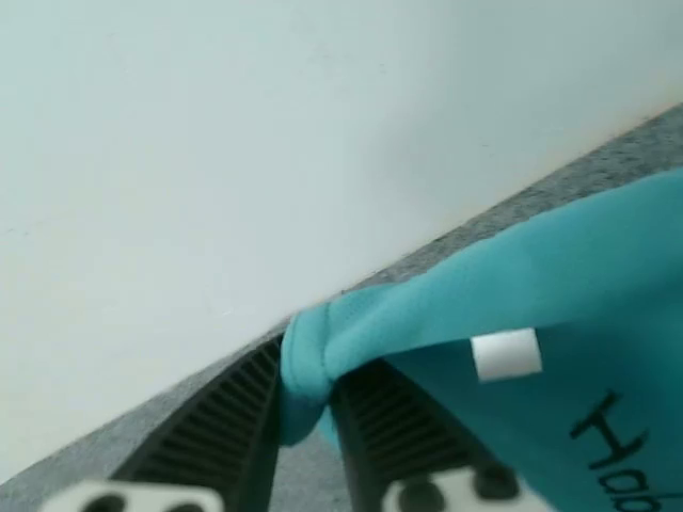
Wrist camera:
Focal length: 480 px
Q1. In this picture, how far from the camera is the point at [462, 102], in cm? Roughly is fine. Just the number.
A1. 32

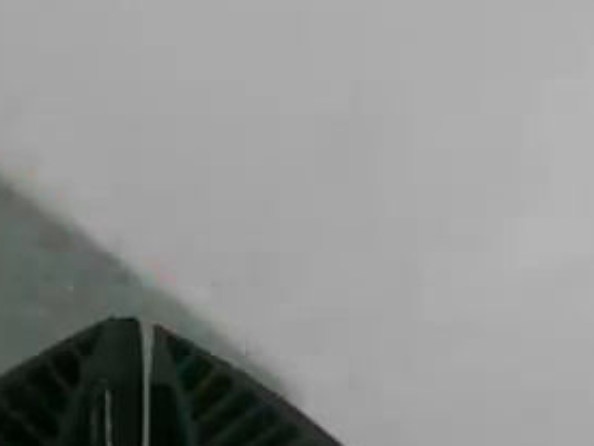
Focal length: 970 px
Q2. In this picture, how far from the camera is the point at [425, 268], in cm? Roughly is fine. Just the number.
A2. 61

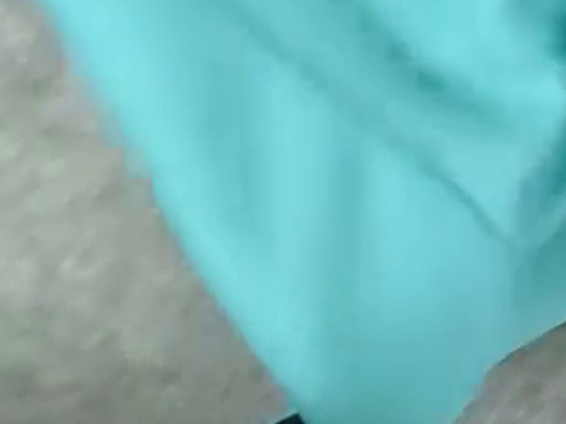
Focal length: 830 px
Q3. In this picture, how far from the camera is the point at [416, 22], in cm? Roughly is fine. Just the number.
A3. 14

